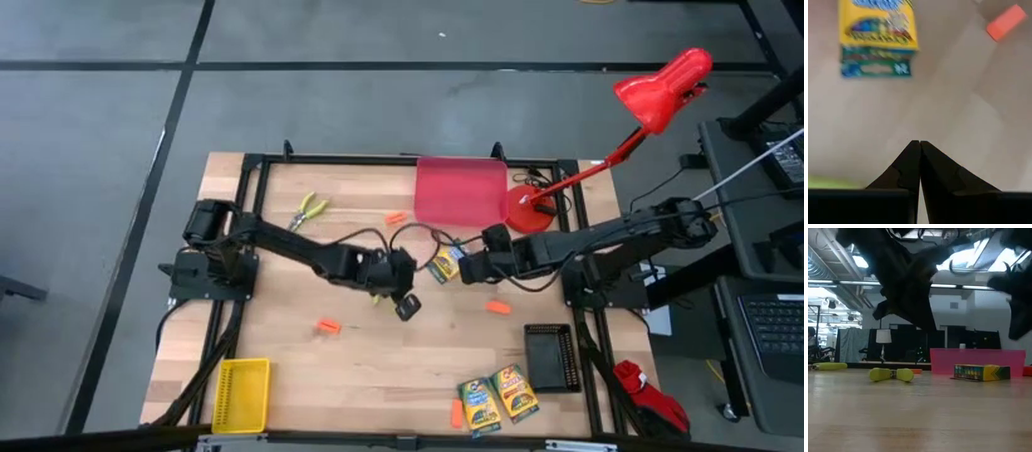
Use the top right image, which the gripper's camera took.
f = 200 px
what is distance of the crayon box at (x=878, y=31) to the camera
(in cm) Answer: The camera is 18.5 cm from the crayon box at (x=878, y=31).
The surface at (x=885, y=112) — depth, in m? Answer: Maybe 0.193 m.
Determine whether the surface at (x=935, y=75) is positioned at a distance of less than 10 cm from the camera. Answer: no
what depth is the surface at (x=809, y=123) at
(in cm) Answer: It's 16.7 cm away.
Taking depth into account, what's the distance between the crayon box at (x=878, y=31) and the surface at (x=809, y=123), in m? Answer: That's roughly 0.104 m.
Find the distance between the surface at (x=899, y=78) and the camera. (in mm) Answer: It's 207 mm away.
